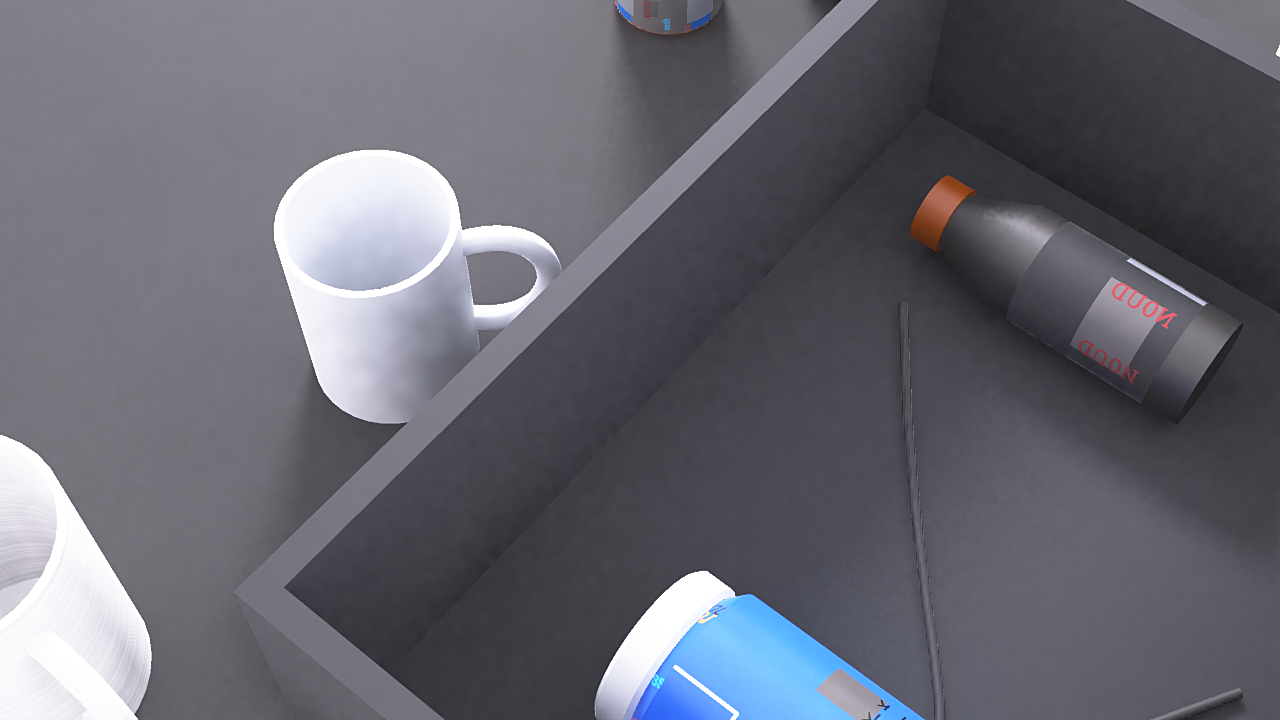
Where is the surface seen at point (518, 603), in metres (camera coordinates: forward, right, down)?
(0.654, -0.046, 0.093)

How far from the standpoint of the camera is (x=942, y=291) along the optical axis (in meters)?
0.730

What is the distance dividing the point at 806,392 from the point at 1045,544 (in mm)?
113

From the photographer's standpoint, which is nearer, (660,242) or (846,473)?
(660,242)

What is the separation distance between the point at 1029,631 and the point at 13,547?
38.1 centimetres

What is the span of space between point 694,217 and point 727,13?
0.223 metres

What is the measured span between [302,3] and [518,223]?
6.78 inches

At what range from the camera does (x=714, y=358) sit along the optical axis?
712mm

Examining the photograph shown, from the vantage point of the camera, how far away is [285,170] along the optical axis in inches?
30.46

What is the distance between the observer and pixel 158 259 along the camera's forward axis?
74.8 cm

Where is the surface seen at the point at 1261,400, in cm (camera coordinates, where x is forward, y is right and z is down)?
(70.0, 25.3, 1.6)

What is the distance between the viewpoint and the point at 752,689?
1.826ft

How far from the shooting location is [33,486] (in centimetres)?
59.3

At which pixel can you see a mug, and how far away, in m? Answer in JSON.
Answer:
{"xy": [382, 245], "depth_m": 0.710}

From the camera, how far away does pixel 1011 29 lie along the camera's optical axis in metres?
0.712

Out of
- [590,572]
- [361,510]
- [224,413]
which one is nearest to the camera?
[361,510]

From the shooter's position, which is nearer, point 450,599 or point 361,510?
point 361,510

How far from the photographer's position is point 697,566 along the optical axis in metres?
0.661
